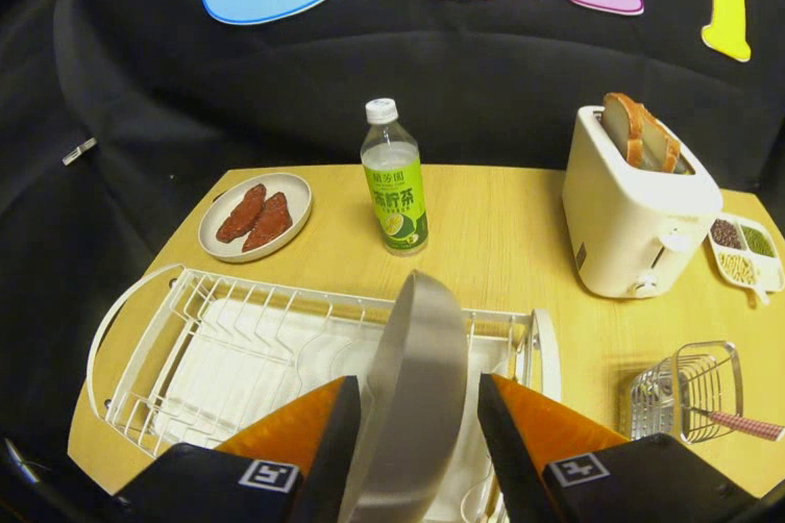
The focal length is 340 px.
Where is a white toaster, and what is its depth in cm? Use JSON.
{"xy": [635, 213], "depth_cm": 25.3}
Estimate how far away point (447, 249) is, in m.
0.438
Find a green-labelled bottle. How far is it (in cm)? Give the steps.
Pixel: (393, 181)
Edge pixels: (367, 183), (420, 169)
Size in pixels = sqrt((420 - 367)^2 + (183 - 169)^2) = 55 px
Physical size ≈ 5.6 cm
Distance from the camera = focal length * physical size / size in pixels = 340 * 5.6 / 55 = 34.6 cm
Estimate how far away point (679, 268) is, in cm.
28.9
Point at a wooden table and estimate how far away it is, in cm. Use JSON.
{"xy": [515, 223], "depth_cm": 46.2}
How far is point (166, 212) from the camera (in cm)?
72.2
